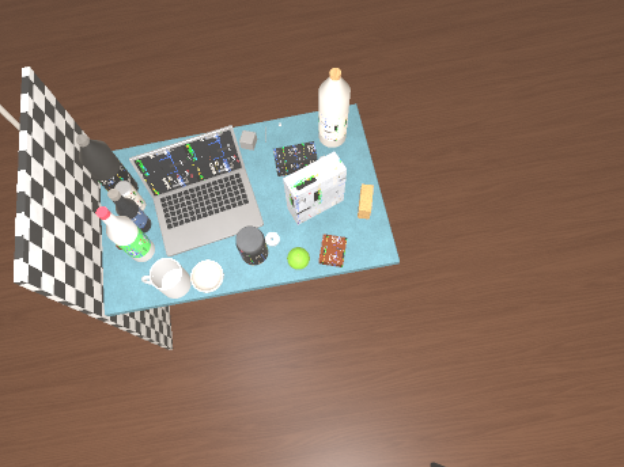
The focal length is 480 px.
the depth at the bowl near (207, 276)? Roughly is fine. 1.4 metres
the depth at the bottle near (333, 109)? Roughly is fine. 1.4 metres
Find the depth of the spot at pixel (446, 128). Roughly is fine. 2.4 metres
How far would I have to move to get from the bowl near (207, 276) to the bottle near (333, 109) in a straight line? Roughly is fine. 0.6 metres
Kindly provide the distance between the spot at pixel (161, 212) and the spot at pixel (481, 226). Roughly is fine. 1.4 metres
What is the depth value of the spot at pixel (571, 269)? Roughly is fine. 2.1 metres
